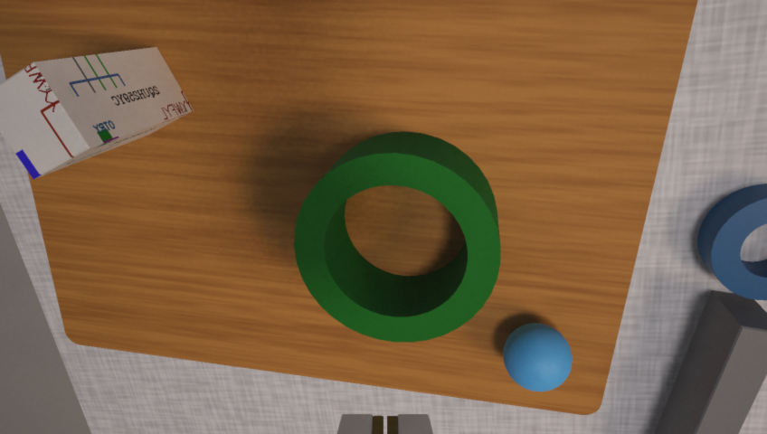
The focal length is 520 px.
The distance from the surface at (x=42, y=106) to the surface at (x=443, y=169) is 17.9 centimeters.
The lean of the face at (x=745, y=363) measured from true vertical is 90°.
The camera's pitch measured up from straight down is 24°.
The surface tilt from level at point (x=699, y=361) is 90°.
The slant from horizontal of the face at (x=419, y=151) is 90°.
